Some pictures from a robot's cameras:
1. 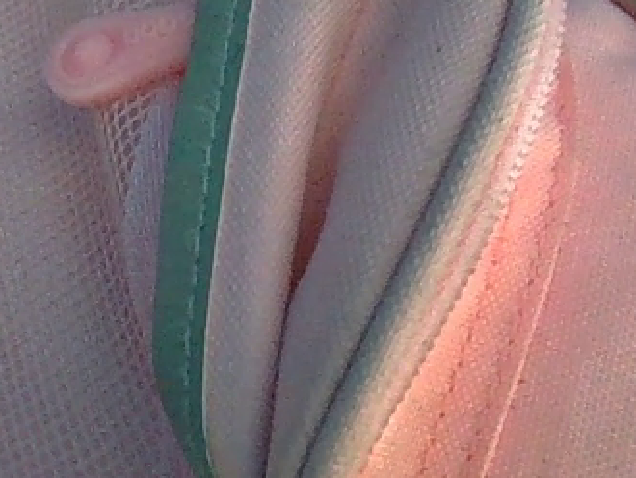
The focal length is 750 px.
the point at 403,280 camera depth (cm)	7.7
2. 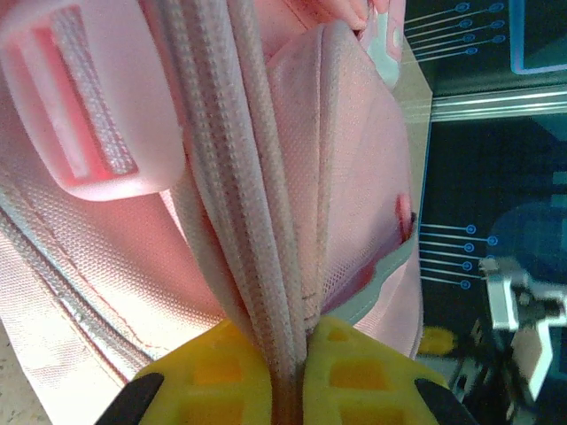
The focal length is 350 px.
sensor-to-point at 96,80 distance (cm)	6.8
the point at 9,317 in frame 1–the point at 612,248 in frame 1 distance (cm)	9.2
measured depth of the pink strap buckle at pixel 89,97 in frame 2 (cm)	6.9
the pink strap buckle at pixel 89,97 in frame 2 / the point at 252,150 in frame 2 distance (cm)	3.5
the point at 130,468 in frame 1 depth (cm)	10.5
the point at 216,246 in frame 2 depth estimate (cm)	7.6
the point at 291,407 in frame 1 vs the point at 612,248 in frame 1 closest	point at 291,407 in frame 1
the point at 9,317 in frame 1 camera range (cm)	11.6
